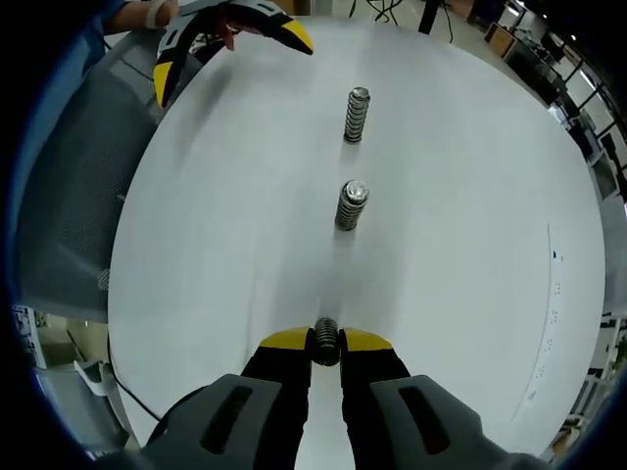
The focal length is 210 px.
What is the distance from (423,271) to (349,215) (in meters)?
0.079

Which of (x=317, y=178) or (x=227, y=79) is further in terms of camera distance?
(x=227, y=79)

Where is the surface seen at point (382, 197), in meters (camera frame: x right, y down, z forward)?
(0.049, -0.034, 0.161)

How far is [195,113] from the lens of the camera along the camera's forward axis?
188 mm

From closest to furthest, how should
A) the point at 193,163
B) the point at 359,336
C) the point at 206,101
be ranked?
1. the point at 359,336
2. the point at 193,163
3. the point at 206,101

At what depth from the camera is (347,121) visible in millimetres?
153

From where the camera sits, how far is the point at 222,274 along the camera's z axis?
0.149 meters

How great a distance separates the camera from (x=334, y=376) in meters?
0.133

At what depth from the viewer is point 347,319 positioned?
0.142 metres

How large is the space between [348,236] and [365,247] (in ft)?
0.051

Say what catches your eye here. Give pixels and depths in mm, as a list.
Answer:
- spring (327, 341): 106 mm

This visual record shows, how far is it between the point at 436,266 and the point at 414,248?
2.5cm

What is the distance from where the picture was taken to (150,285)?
0.481 feet

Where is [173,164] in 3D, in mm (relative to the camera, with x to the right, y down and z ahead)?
(-160, -82, 173)

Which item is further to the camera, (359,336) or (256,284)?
(256,284)

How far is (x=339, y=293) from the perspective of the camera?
0.480 ft

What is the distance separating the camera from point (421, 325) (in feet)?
0.459

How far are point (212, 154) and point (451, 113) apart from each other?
27.9 centimetres
